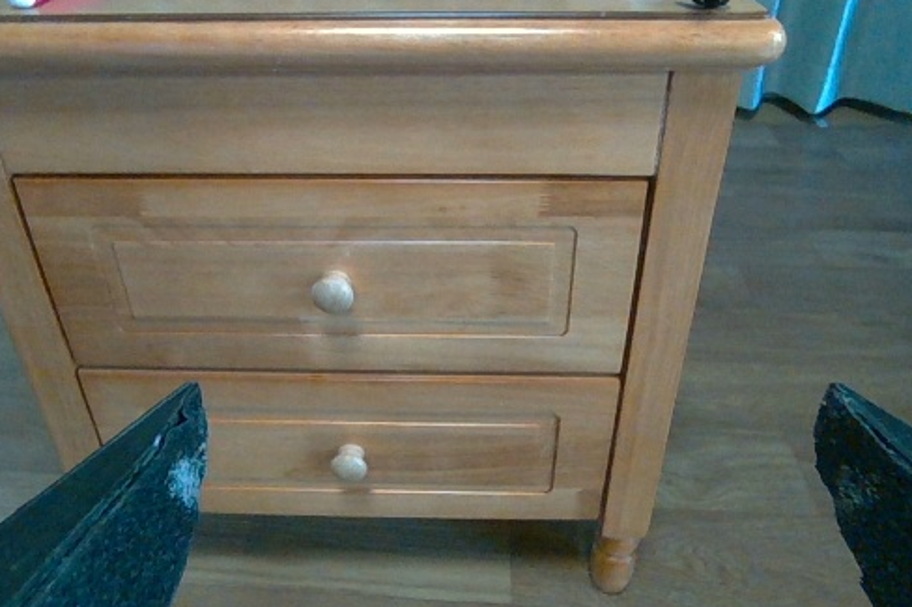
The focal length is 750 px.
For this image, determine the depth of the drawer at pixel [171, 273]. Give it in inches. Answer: Around 18.3in.
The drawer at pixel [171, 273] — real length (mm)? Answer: 371mm, roughly.
